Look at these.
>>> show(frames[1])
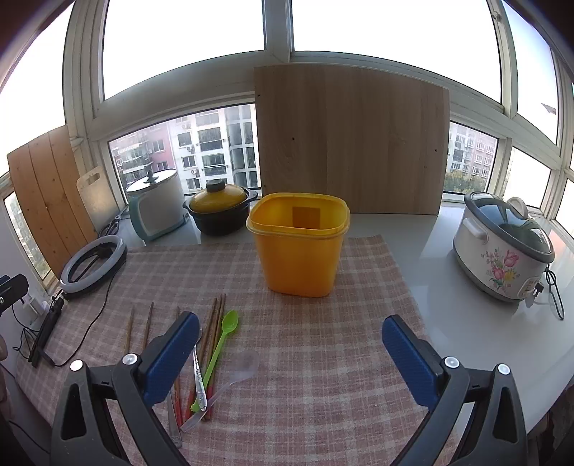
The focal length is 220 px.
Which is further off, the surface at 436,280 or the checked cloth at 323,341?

The surface at 436,280.

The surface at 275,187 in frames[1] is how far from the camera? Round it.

Approximately 0.57 m.

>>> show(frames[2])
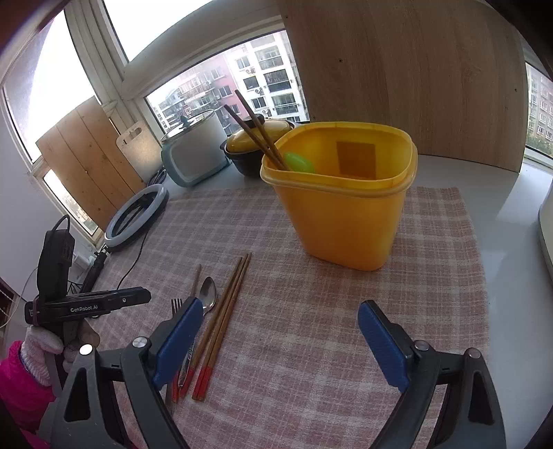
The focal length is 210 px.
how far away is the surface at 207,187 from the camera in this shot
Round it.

Approximately 0.50 m.

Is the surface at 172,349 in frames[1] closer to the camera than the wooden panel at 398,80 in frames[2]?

Yes.

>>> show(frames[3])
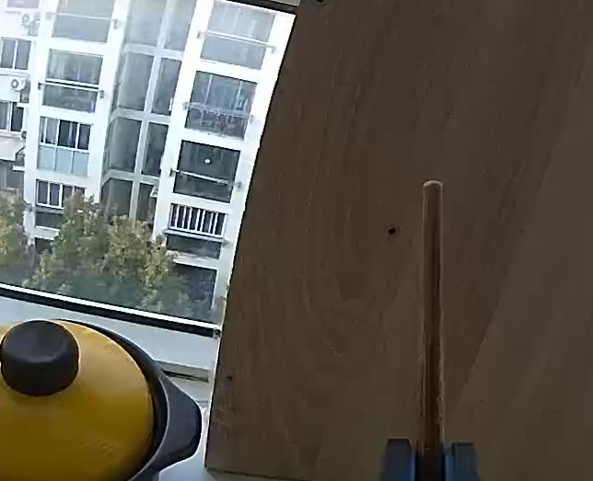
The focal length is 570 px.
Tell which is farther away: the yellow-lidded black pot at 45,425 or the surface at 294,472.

The surface at 294,472.

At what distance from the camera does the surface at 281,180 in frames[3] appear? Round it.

Approximately 0.33 m.

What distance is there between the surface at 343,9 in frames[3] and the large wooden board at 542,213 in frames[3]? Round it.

Approximately 0.18 m.

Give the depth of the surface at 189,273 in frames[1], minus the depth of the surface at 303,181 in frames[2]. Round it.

0.27 m.

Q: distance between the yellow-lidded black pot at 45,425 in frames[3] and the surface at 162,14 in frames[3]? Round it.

Approximately 0.29 m.

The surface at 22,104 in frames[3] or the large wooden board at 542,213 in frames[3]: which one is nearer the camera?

The large wooden board at 542,213 in frames[3].

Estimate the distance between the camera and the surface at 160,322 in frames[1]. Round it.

Approximately 0.33 m.

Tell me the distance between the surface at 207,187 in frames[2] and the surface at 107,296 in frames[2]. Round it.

Approximately 0.38 m.

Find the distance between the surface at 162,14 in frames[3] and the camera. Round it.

Approximately 0.40 m.

